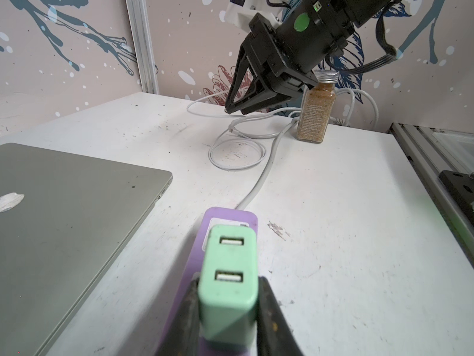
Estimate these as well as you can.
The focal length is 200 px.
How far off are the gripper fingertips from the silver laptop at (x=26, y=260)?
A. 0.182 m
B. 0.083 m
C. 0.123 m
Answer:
A. 0.182 m
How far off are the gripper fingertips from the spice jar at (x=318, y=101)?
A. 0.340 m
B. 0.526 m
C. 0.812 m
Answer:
A. 0.340 m
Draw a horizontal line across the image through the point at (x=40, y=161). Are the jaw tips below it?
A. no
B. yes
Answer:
B. yes
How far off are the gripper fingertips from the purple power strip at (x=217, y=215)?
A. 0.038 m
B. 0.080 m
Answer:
B. 0.080 m
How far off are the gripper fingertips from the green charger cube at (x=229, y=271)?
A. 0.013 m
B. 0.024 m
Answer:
A. 0.013 m
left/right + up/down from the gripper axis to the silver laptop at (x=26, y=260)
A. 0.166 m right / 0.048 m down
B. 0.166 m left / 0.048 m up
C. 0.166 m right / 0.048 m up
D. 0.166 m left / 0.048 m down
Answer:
D. 0.166 m left / 0.048 m down
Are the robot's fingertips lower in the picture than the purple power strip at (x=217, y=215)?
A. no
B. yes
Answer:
B. yes
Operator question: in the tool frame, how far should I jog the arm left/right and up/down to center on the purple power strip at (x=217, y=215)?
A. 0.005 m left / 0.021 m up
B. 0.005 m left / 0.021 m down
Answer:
B. 0.005 m left / 0.021 m down
